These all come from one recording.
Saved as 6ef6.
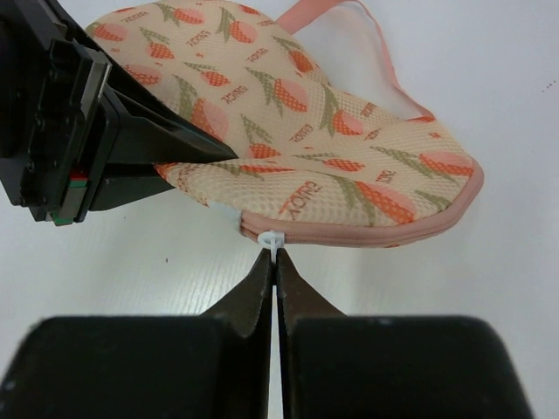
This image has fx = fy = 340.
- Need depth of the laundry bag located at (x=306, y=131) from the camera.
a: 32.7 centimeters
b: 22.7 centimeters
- b
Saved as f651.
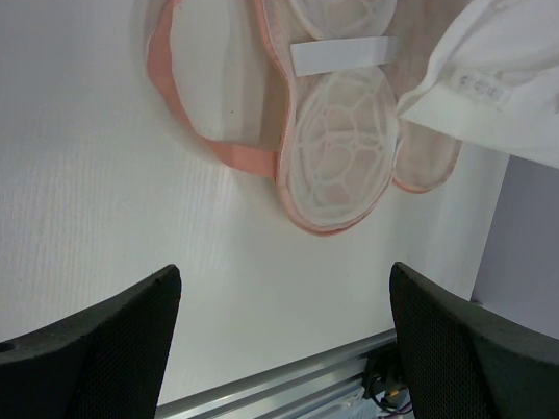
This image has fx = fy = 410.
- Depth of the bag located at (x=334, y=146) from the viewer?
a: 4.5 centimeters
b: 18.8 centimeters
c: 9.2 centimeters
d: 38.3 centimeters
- d
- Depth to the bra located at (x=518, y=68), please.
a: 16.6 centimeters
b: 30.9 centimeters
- b
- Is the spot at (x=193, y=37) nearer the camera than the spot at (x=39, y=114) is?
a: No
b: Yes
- a
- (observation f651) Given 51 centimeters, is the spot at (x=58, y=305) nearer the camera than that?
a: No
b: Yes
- b
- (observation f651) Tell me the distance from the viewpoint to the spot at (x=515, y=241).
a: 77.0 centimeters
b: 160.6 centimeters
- a
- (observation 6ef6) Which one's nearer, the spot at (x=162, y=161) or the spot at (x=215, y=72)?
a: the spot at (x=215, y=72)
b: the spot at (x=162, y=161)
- b
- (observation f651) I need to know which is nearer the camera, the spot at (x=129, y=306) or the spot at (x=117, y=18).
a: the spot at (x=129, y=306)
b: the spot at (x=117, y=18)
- a
